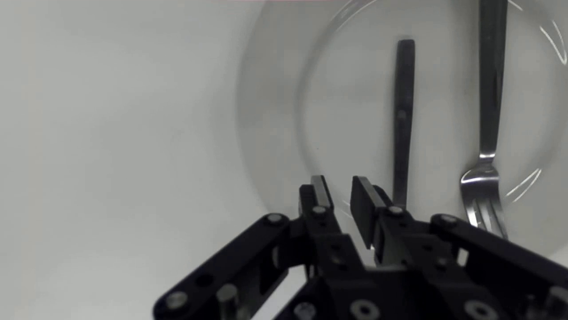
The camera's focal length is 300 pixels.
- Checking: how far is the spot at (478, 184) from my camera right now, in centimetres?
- 21.6 cm
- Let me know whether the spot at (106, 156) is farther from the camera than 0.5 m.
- no
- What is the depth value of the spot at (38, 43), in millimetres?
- 228 mm
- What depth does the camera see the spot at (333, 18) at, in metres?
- 0.197 m
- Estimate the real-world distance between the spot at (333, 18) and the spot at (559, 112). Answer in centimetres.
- 16.1 cm
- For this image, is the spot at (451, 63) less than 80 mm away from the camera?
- no
